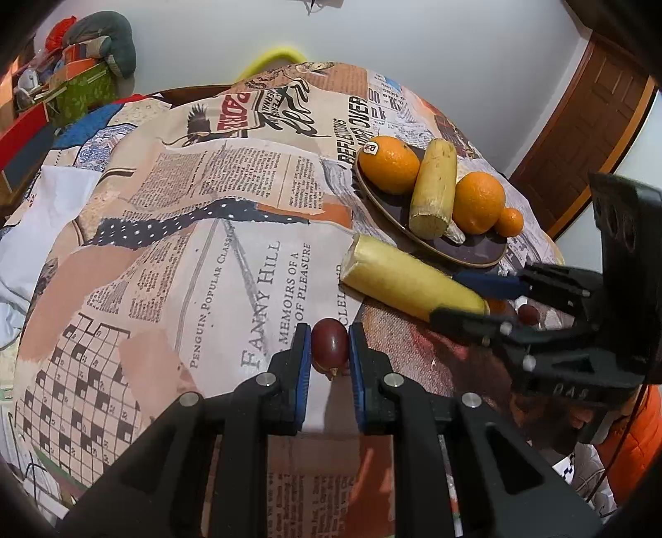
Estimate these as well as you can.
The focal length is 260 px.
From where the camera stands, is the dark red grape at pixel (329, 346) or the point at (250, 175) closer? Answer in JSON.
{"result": "dark red grape at pixel (329, 346)"}
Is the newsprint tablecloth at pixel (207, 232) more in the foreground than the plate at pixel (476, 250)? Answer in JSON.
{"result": true}
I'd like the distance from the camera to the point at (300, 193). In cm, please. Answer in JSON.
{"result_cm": 20.7}
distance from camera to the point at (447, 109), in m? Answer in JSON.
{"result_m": 1.391}
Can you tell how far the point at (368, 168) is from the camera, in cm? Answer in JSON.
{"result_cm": 21.5}
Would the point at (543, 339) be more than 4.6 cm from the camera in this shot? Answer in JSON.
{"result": true}
